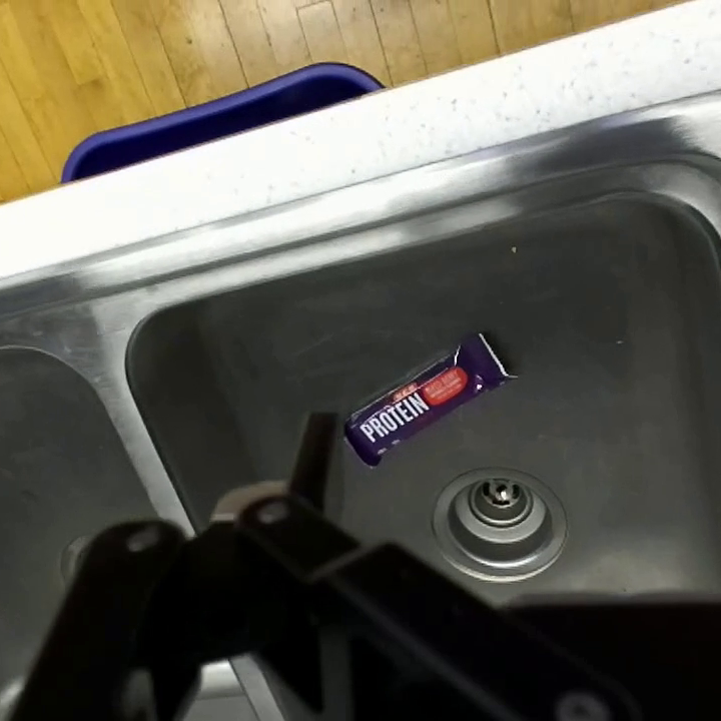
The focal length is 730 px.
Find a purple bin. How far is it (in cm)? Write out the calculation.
Location: (213, 119)
Edge pixels: (66, 161), (366, 72)
Apparent size = √((366 - 66)² + (161 - 72)²) = 313 px
True size ≈ 33.9 cm
Depth = focal length · true size / apparent size = 730 · 33.9 / 313 = 79.1 cm
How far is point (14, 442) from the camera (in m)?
0.655
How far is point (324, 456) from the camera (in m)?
0.137
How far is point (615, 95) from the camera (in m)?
0.350
